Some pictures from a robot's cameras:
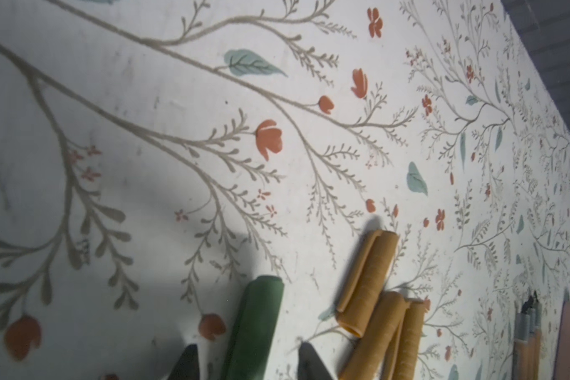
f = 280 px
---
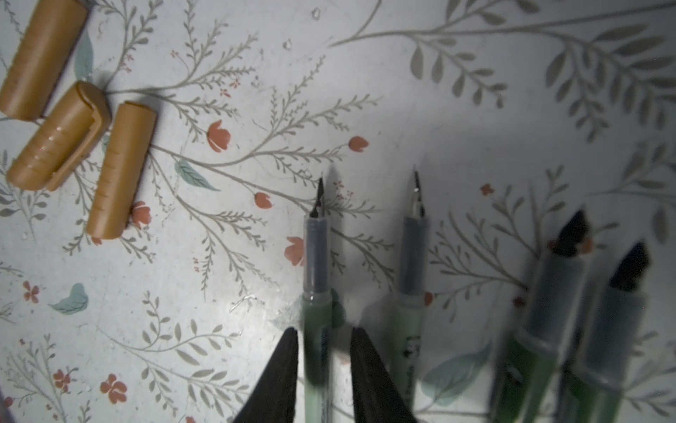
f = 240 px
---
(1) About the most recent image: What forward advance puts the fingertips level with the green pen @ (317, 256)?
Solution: 0.4 in
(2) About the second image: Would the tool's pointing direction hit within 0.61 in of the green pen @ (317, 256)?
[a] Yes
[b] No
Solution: b
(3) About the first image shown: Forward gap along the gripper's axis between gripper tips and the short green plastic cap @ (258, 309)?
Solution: 0.5 in
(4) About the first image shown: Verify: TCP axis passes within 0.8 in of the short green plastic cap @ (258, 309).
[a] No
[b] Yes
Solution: b
